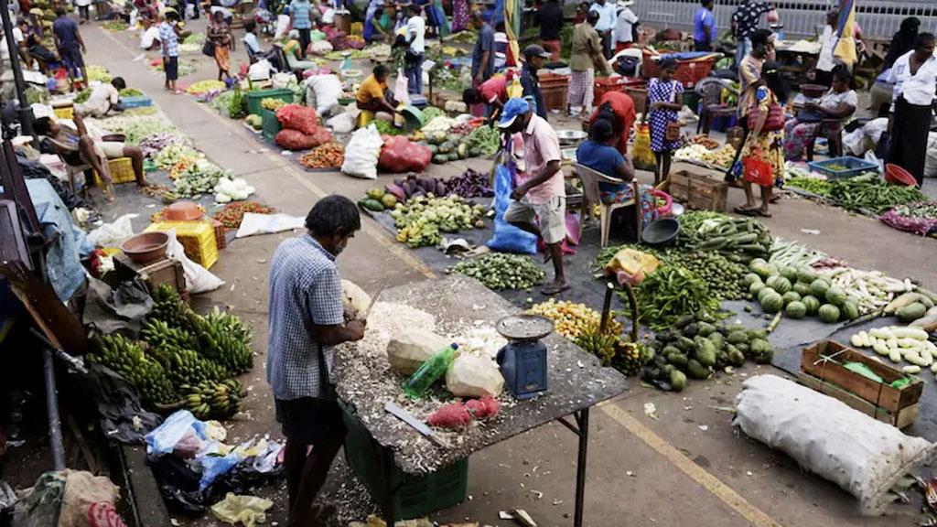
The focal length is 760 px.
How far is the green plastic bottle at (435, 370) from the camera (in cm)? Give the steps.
Edges: (408, 395), (459, 344)
Actual span ≈ 36.5 cm
Span in the image = √((459 - 408)² + (395 - 344)²) = 72 px
Depth = focal length × actual span / span in the image = 760 × 36.5 / 72 = 385.3 cm
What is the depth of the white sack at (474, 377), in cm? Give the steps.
Edges: (445, 378), (503, 378)
Actual span ≈ 29.0 cm
Span in the image = 503 - 445 = 58 px
Depth = focal length × actual span / span in the image = 760 × 29.0 / 58 = 380.0 cm
